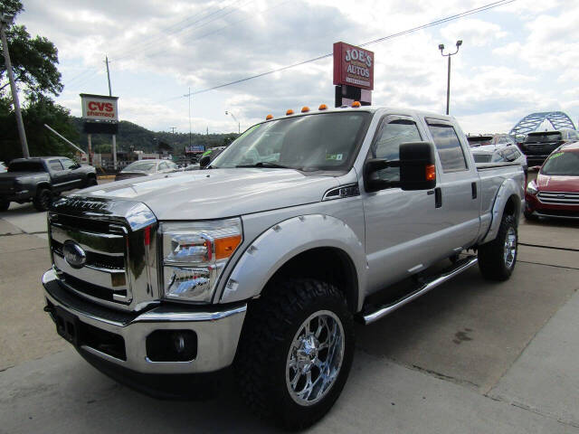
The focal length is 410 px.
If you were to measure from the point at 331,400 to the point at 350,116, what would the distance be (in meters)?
1.96

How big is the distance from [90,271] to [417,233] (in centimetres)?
231

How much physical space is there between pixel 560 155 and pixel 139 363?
408 inches

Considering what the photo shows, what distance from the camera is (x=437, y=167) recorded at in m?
3.55

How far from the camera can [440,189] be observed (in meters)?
3.46

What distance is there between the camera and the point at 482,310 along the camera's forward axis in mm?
3992

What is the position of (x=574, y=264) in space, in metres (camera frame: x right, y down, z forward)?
(3.77, 0.63, 5.47)

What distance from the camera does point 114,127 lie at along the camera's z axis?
3616 centimetres

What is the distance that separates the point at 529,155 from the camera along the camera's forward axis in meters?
17.7

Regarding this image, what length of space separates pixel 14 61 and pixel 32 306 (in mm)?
41250

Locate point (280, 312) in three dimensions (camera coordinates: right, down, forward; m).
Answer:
(-0.04, 0.48, 2.07)

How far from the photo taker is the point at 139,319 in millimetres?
1862

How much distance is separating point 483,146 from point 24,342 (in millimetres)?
12549

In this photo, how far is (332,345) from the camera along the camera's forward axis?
7.96 feet

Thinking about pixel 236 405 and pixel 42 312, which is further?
pixel 42 312

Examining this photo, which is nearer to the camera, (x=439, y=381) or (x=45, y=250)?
(x=439, y=381)

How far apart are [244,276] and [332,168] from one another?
1.16 metres

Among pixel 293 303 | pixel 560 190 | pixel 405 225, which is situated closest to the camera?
pixel 293 303

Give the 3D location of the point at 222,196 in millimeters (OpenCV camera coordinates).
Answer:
(-346, -105, 2129)

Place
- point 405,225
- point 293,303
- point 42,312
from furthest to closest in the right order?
point 42,312
point 405,225
point 293,303

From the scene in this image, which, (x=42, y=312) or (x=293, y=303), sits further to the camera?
(x=42, y=312)

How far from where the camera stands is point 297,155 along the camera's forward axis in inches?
120

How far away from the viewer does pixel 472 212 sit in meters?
4.01
